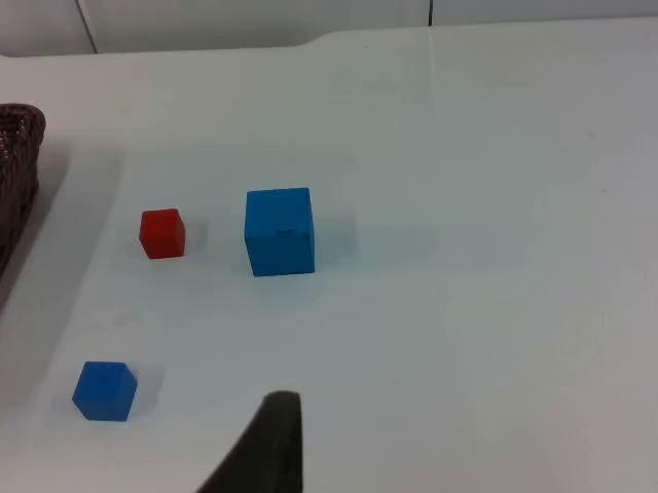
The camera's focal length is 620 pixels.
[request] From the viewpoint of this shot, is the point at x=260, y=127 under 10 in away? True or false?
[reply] false
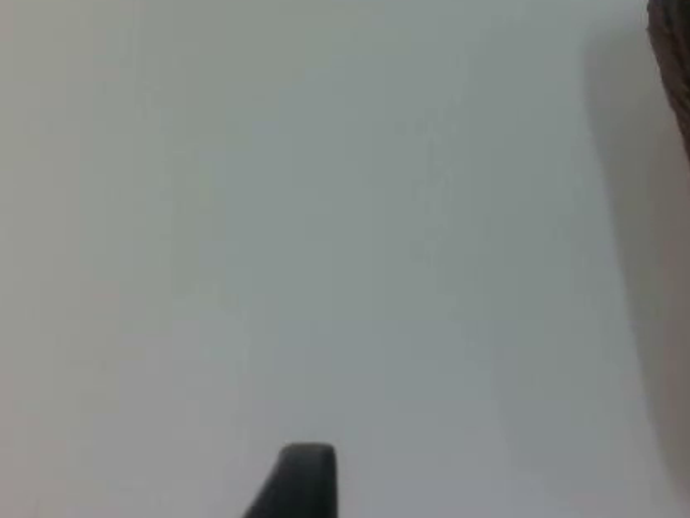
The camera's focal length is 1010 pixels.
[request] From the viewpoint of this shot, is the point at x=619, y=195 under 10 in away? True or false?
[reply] false
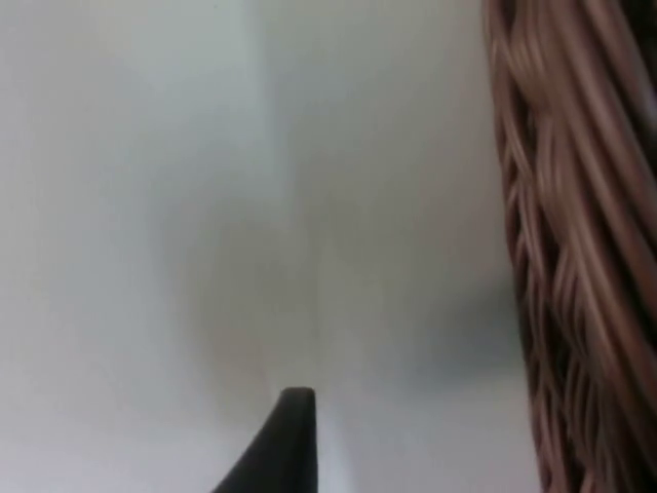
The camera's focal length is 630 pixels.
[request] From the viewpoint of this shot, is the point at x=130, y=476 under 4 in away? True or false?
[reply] false
